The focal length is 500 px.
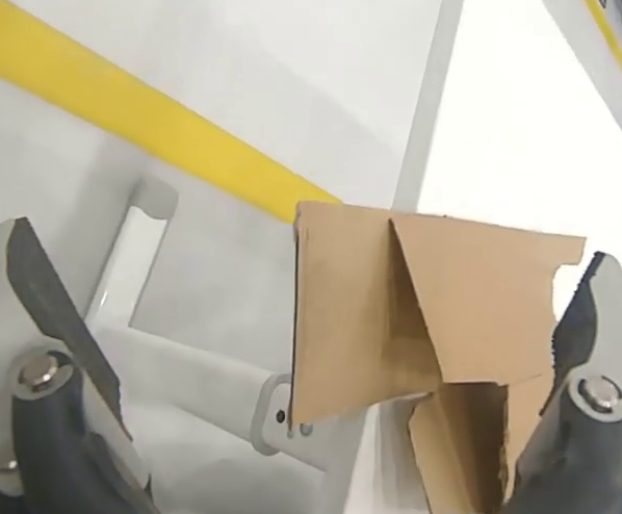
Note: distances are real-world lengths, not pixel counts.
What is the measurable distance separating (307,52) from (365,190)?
31.4 cm

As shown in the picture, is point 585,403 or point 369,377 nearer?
point 585,403

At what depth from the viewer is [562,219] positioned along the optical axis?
12.63 inches

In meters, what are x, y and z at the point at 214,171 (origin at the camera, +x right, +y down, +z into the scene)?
(-0.162, -0.144, 0.840)

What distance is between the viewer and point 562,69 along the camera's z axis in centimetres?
31.7

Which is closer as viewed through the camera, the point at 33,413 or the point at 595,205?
the point at 33,413

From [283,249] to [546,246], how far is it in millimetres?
678

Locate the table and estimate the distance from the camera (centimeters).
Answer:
[526, 144], 28.1 centimeters

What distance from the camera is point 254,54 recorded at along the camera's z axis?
0.891 meters

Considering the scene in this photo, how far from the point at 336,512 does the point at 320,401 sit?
64mm

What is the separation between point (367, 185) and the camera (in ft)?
3.585

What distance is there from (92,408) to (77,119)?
0.711 m

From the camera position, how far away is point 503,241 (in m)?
0.252

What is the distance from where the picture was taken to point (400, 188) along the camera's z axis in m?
0.228

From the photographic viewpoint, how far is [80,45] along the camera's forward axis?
69.3 cm

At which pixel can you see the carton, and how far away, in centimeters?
(402,320), 19.2 centimeters

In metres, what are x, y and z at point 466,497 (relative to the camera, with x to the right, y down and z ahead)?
(0.071, 0.110, 0.227)

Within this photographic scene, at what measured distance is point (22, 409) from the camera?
3.11 inches

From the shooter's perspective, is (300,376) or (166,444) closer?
(300,376)
